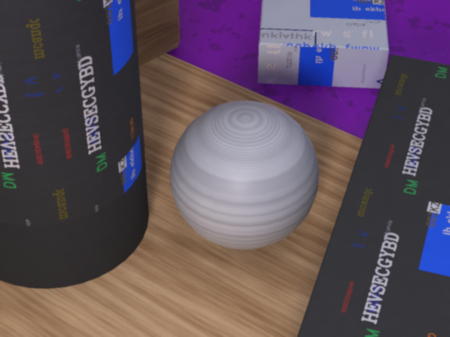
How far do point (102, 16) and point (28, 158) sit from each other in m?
0.065

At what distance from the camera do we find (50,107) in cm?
37.7

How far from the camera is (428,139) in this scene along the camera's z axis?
1.432 feet

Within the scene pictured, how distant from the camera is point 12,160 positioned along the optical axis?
1.288 ft

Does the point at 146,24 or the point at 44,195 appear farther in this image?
the point at 146,24

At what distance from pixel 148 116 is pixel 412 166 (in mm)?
165

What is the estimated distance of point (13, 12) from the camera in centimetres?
34.7

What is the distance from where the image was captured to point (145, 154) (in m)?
0.510

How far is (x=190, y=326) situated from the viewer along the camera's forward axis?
0.429 m

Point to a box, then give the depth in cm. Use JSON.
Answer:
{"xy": [323, 43], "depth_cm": 53.9}

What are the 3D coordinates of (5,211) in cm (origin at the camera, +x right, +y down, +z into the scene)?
(-9.0, 1.8, 41.3)

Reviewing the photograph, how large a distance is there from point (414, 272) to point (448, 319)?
25 millimetres

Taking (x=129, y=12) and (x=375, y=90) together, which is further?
(x=375, y=90)

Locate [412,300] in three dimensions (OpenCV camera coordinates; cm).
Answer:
(6.9, 4.9, 37.0)

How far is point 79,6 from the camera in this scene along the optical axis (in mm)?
357

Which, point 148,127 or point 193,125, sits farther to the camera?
point 148,127

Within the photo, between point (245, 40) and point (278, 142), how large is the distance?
6.98 inches

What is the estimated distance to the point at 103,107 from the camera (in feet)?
1.289
